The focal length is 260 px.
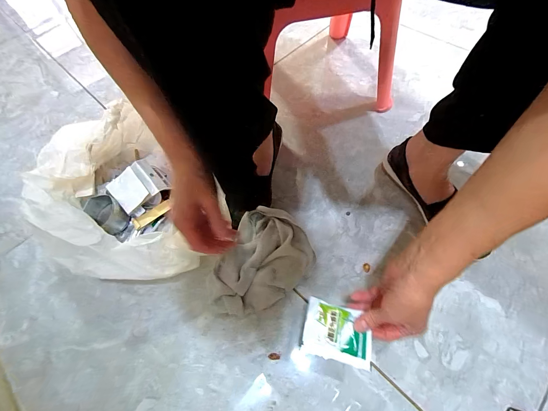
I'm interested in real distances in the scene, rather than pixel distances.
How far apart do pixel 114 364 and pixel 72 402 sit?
68 millimetres

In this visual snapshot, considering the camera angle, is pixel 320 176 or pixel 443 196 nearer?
pixel 443 196

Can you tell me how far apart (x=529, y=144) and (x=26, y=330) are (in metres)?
0.733

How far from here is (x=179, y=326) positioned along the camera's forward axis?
1.397 feet

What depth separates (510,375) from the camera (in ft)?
1.221

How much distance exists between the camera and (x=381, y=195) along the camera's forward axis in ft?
1.692

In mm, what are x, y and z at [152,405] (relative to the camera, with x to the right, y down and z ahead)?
(-178, 293, 376)

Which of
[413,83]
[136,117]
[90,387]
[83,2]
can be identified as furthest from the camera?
[413,83]

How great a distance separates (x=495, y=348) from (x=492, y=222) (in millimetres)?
271

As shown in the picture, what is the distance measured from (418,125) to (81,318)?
0.785 m

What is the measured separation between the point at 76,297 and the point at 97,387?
0.160 metres

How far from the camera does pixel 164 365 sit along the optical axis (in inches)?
15.76

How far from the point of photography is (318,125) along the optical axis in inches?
24.21

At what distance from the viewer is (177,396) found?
1.241 ft

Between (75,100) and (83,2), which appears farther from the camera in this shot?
(75,100)

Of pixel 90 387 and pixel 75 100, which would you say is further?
pixel 75 100

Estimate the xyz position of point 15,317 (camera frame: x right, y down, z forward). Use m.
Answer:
(-0.448, 0.195, 0.446)

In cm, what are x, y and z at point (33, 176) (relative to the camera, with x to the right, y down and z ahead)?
(-42.5, -5.1, 45.5)

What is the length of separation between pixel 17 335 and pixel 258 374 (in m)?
0.416

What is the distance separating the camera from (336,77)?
2.270 ft

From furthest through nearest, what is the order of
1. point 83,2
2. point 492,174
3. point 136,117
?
point 136,117 > point 83,2 > point 492,174

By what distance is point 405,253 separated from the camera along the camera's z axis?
31.8 cm

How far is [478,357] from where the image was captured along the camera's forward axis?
0.383m
